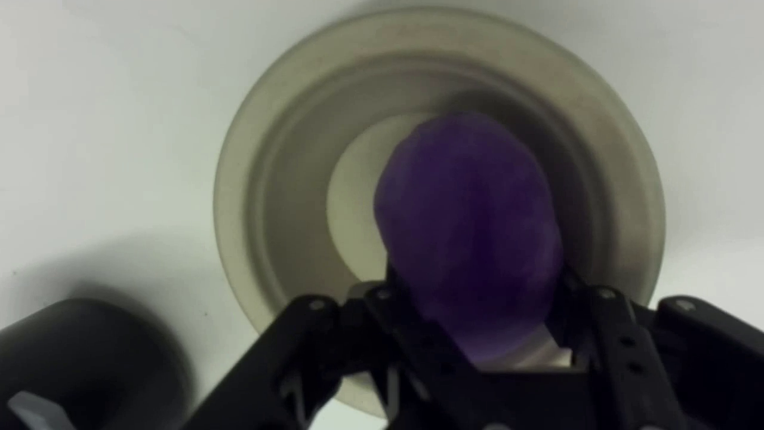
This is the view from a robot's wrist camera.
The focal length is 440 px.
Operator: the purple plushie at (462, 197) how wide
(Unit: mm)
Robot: Roughly 54 millimeters.
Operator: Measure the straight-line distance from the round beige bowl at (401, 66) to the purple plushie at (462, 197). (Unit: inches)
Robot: Roughly 1.8 inches.
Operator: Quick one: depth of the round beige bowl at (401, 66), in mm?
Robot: Roughly 138 millimeters.
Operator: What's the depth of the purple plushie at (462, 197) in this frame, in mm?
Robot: Roughly 130 millimeters.
